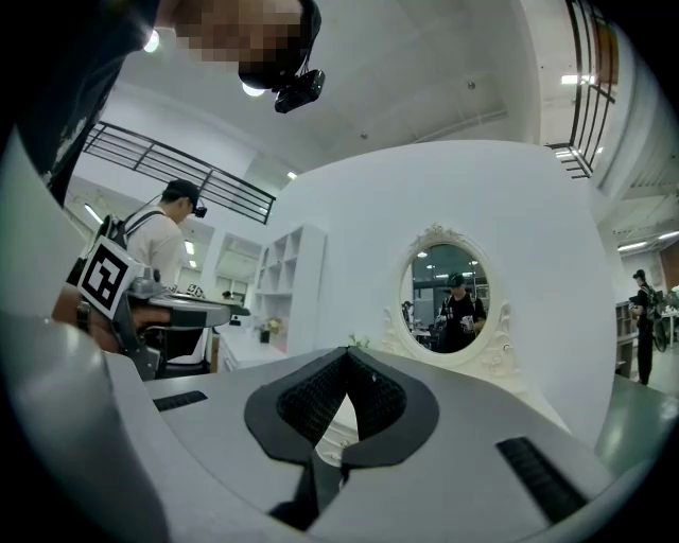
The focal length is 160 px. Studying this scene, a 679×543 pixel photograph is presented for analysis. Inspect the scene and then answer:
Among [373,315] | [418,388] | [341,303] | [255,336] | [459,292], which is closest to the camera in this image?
[418,388]

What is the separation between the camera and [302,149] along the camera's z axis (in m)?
4.06

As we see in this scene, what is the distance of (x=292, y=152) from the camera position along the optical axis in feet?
13.39

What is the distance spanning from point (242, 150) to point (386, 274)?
5.25m

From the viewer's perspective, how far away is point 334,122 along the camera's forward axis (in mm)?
3427

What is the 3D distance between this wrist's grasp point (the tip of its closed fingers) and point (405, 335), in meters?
0.77

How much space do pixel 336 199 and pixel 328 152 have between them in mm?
3855

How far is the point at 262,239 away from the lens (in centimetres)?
327.4

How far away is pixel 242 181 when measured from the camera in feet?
10.12

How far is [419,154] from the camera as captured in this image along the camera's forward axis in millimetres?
1040

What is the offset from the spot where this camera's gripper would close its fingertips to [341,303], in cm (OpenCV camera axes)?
(-0.9, 20.8, 107.7)

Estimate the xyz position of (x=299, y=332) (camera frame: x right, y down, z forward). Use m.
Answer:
(-0.344, 0.504, 1.199)

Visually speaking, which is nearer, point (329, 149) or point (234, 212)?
point (234, 212)

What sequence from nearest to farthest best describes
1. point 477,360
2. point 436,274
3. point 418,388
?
point 418,388
point 477,360
point 436,274

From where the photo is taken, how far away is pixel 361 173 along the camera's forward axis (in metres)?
1.48

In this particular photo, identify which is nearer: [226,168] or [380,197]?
[380,197]

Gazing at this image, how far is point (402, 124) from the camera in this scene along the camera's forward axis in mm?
3330

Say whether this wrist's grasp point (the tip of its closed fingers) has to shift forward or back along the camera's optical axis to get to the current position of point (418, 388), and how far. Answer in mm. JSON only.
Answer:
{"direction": "back", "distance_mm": 48}

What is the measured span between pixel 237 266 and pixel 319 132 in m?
4.64

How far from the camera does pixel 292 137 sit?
3.71 m

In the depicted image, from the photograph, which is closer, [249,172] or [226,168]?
[226,168]

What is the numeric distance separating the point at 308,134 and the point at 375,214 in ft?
14.41

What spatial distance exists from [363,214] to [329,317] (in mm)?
875

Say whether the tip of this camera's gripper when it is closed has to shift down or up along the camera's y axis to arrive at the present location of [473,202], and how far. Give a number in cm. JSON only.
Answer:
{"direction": "up", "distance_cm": 42.1}

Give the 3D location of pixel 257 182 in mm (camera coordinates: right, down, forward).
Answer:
(-2780, -2786, 4473)

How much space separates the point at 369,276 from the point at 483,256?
669mm

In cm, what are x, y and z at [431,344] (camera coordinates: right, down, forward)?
(43.4, 37.2, 69.4)
